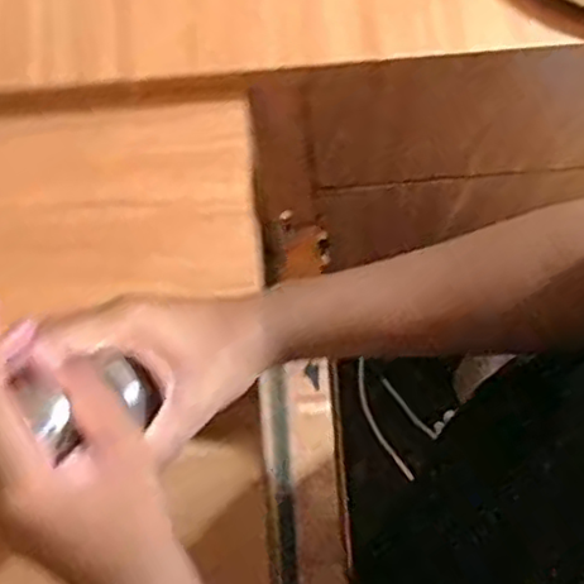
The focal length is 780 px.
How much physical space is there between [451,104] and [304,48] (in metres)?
0.279

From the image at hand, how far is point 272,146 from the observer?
88.0 cm

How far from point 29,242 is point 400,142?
0.431 meters

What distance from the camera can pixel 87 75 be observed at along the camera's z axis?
55.6 cm

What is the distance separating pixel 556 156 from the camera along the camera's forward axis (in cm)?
80.0

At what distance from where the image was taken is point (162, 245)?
57.3 centimetres

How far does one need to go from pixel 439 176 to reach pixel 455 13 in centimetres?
33.7

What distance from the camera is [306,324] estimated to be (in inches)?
18.89

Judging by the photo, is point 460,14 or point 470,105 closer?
point 460,14

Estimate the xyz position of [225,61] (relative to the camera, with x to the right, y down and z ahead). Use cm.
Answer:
(-4.8, -17.0, 55.7)

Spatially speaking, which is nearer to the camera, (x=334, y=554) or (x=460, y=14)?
(x=460, y=14)

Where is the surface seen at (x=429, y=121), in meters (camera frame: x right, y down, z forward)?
(0.148, -0.184, 0.813)

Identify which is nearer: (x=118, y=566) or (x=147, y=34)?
(x=118, y=566)

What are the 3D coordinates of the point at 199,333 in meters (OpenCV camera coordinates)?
(-0.053, 0.022, 0.464)

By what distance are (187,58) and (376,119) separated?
32.6 centimetres

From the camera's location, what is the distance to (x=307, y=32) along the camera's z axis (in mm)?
560

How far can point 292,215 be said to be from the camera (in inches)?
36.18

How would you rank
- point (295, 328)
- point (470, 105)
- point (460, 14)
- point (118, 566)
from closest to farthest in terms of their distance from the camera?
1. point (118, 566)
2. point (295, 328)
3. point (460, 14)
4. point (470, 105)

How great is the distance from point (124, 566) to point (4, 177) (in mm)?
314

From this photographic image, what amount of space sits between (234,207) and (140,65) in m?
0.124

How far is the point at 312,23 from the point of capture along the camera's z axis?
561mm

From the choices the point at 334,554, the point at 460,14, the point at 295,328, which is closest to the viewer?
the point at 295,328

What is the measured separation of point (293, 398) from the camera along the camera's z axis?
3.248 ft
